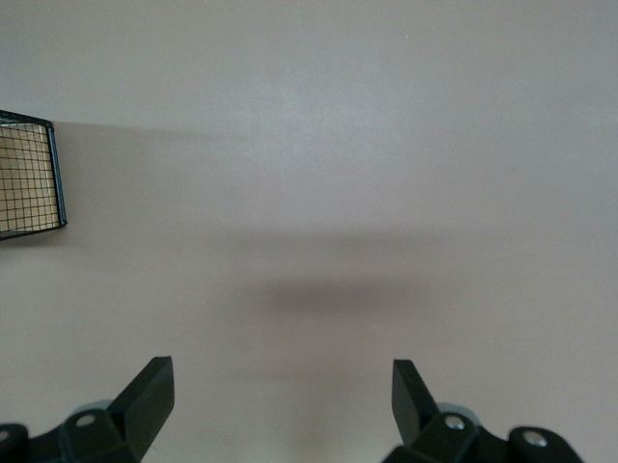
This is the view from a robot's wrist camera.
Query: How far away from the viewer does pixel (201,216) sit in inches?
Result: 22.3
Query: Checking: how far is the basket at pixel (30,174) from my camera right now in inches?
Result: 19.8
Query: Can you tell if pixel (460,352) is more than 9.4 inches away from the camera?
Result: Yes
